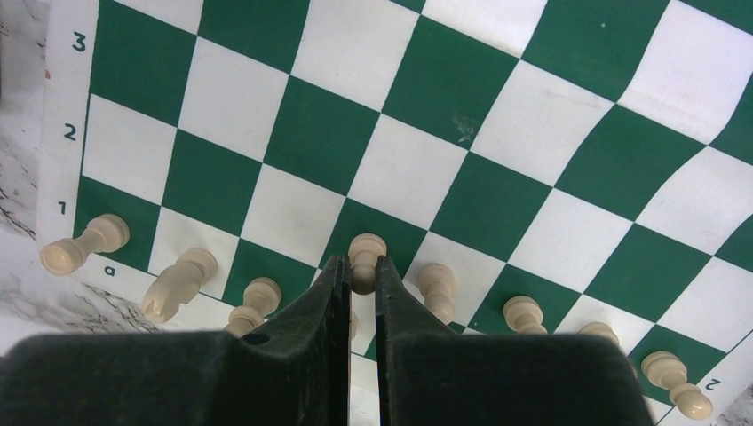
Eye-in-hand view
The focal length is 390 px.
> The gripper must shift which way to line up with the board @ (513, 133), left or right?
Looks like right.
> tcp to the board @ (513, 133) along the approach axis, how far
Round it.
I'd say 4 cm.
